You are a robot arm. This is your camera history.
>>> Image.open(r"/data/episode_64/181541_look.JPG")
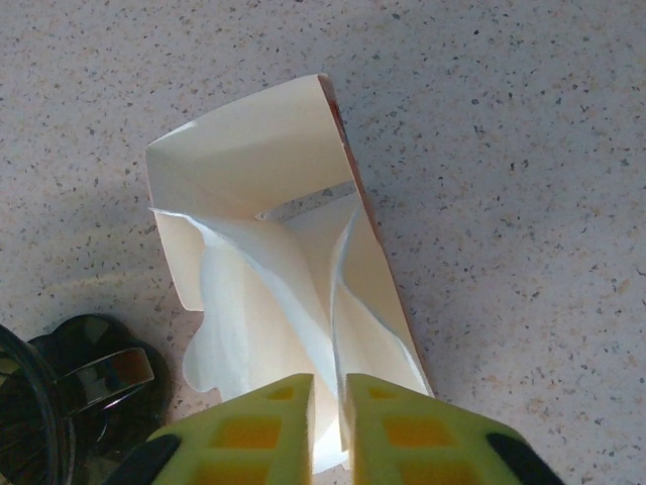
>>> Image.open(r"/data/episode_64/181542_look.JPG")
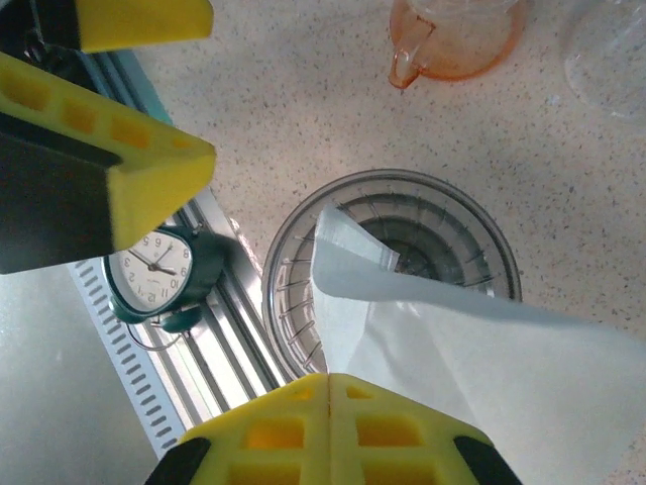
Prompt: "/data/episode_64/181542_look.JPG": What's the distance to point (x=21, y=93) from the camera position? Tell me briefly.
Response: 0.092 m from the camera.

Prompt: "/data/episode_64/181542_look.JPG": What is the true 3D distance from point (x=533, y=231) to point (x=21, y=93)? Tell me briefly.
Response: That's roughly 0.320 m.

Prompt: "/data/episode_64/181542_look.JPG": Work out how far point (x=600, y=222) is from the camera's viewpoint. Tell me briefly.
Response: The camera is 0.298 m from point (x=600, y=222).

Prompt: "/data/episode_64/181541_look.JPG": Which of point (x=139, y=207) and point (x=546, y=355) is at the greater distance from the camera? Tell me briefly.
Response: Point (x=139, y=207) is the farther one.

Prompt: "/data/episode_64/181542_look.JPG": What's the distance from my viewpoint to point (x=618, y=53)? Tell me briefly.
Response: Close to 0.301 m.

